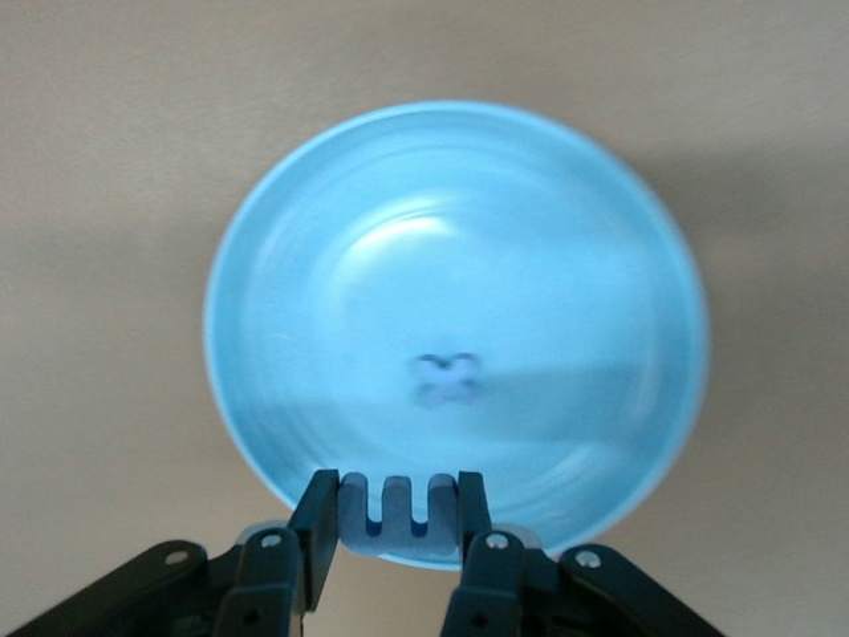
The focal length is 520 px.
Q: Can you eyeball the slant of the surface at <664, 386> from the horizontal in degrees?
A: 49°
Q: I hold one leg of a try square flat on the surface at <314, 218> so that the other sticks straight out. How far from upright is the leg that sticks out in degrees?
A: 17°
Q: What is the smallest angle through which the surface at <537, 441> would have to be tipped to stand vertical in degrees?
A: 84°
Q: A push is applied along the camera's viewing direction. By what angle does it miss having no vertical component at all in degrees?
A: 72°
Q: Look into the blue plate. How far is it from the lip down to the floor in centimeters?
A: 2.5 centimeters
